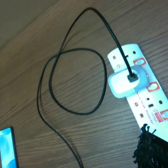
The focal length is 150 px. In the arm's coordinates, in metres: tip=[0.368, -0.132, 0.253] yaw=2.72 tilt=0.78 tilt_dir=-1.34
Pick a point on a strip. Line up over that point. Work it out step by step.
Strip: pixel (150, 105)
Where the gripper would land: (131, 117)
Gap right in the image ~ 0.038 m
Gap up in the image ~ 0.026 m
Image right, in the arm's axes = (cos(yaw), sin(yaw)) = (cos(2.72), sin(2.72)) = (-0.912, 0.409)
Image up, in the arm's axes = (-sin(yaw), cos(yaw)) = (-0.409, -0.912)
Move = gap right * image right + gap up * image up = 0.038 * (-0.912, 0.409) + 0.026 * (-0.409, -0.912) = (-0.045, -0.008) m
Target = tip + move = (0.368, -0.132) + (-0.045, -0.008) = (0.323, -0.140) m
Distance to move = sqrt((-0.045)**2 + (-0.008)**2) = 0.046 m
Already lined up (within 0.02 m)? 0.046 >= 0.02, so no
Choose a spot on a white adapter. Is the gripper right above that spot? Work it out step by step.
White adapter: pixel (123, 81)
Where the gripper would land: (131, 117)
Gap right in the image ~ -0.002 m
Gap up in the image ~ 0.068 m
Image right, in the arm's axes = (cos(yaw), sin(yaw)) = (cos(2.72), sin(2.72)) = (-0.912, 0.409)
Image up, in the arm's axes = (-sin(yaw), cos(yaw)) = (-0.409, -0.912)
Move = gap right * image right + gap up * image up = -0.002 * (-0.912, 0.409) + 0.068 * (-0.409, -0.912) = (-0.026, -0.063) m
Target = tip + move = (0.368, -0.132) + (-0.026, -0.063) = (0.342, -0.195) m
Distance to move = sqrt((-0.026)**2 + (-0.063)**2) = 0.068 m
Lined up (within 0.02 m)? 0.068 >= 0.02, so no
